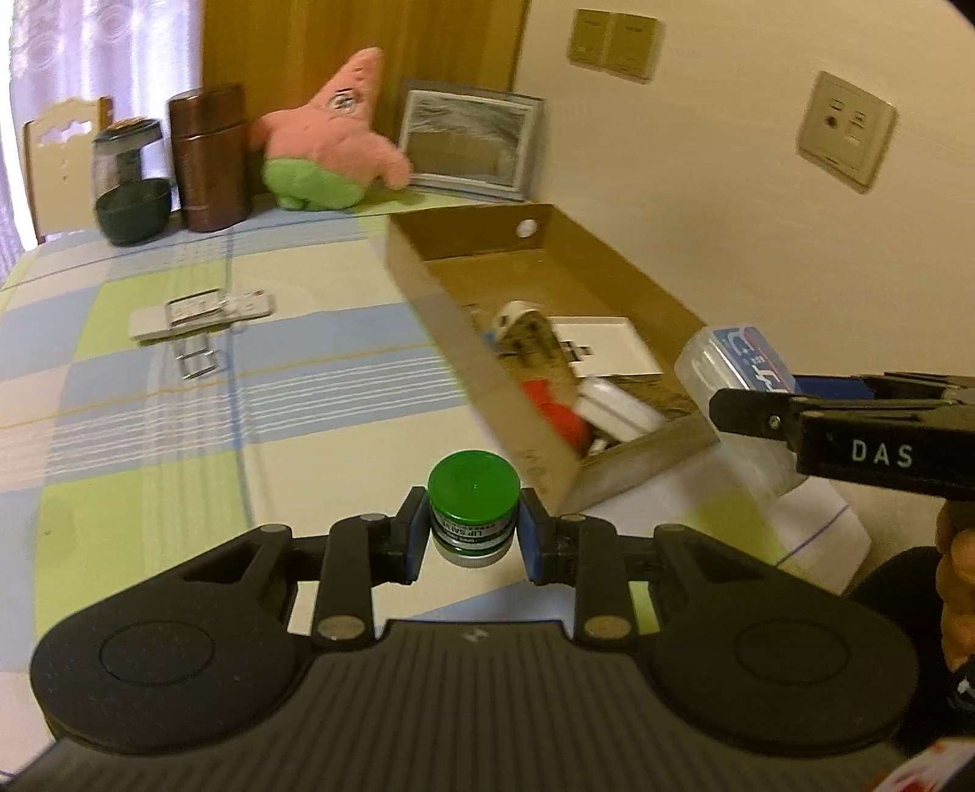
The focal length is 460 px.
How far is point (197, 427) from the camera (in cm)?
29.4
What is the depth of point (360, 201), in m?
0.598
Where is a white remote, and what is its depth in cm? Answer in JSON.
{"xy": [211, 309], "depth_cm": 36.9}
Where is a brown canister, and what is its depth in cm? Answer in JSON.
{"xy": [208, 119], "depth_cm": 41.8}
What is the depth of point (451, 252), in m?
0.503
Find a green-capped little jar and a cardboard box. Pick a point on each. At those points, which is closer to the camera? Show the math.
Green-capped little jar: pixel (472, 488), depth ≈ 13.9 cm
Cardboard box: pixel (451, 259), depth ≈ 50.4 cm
Depths: 13.9 < 50.4
Closer to the camera: green-capped little jar
